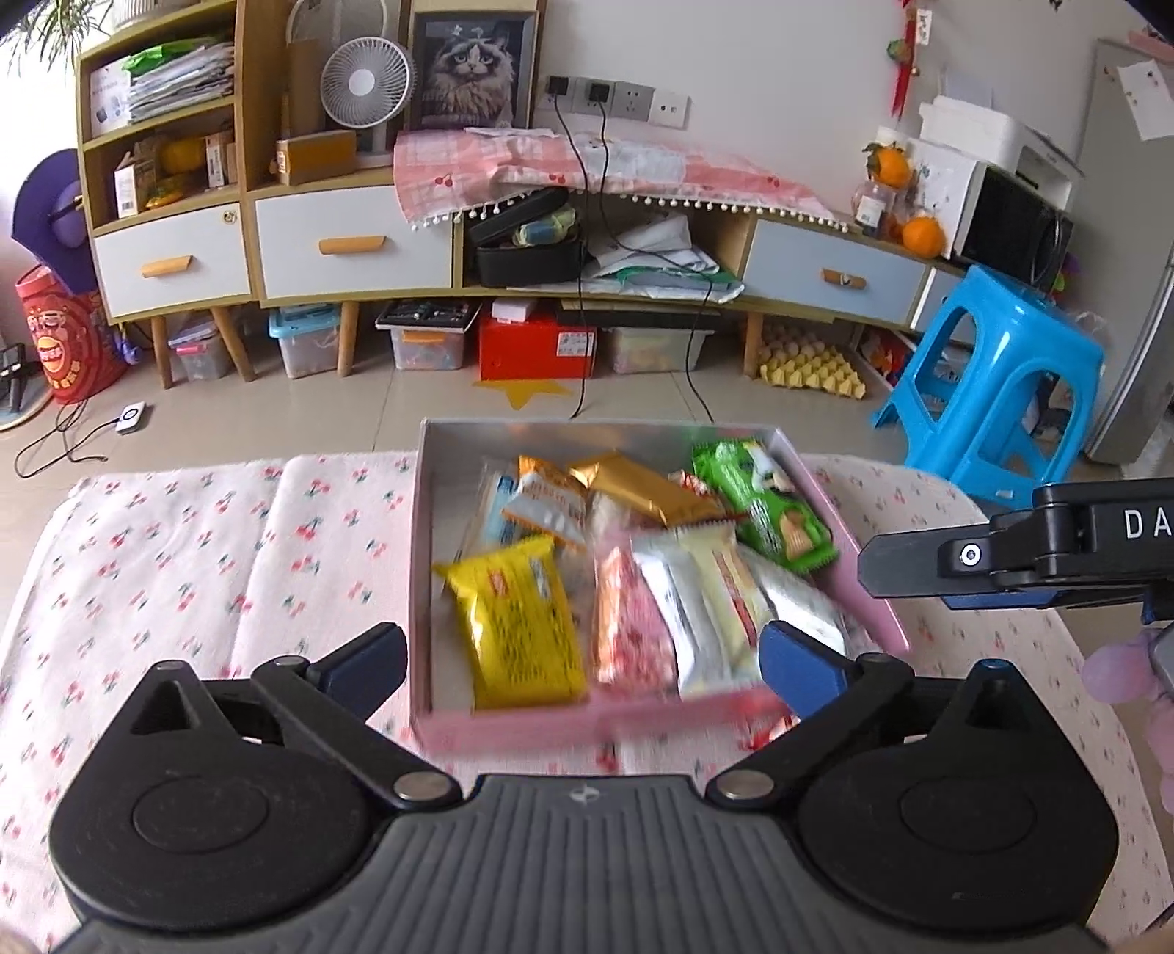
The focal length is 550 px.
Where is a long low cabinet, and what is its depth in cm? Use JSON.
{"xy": [353, 243], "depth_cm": 80.3}
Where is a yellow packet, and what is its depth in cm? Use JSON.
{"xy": [514, 632], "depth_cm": 24.0}
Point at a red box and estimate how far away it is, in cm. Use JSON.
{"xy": [536, 346], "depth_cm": 101.1}
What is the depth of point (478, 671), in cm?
23.1
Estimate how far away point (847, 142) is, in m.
1.00
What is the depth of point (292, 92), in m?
0.67
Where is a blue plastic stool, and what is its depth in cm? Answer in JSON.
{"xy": [1006, 375], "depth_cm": 70.8}
